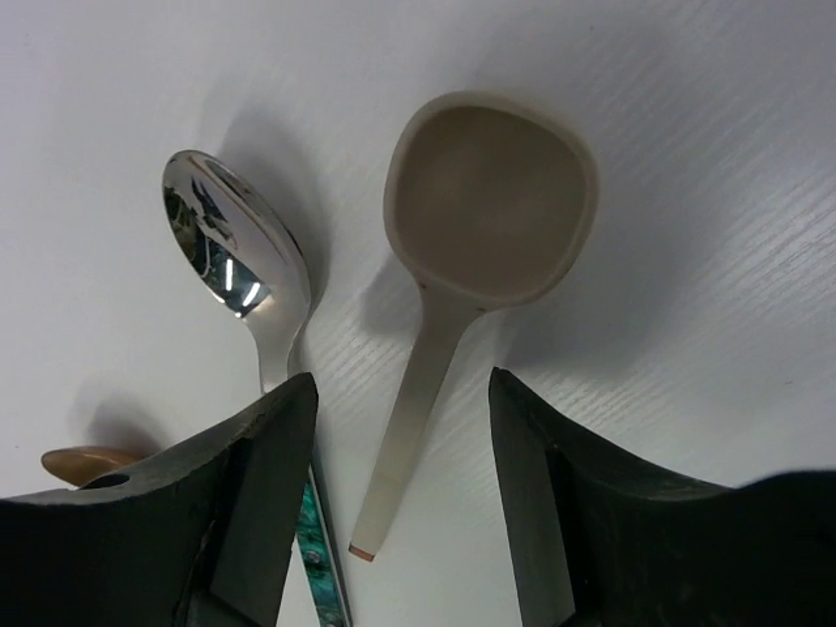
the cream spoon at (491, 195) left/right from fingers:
right: 2.2 cm
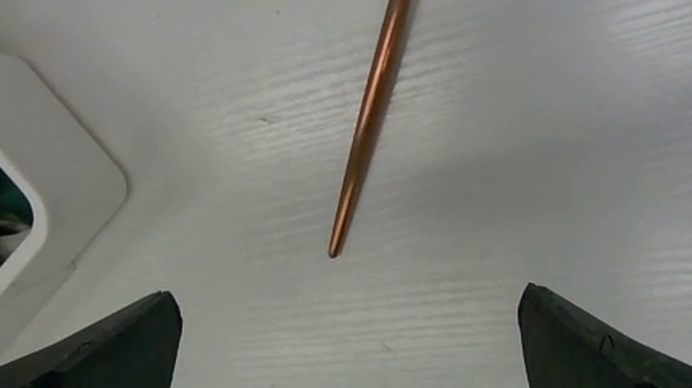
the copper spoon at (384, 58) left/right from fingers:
right: 1.1 cm
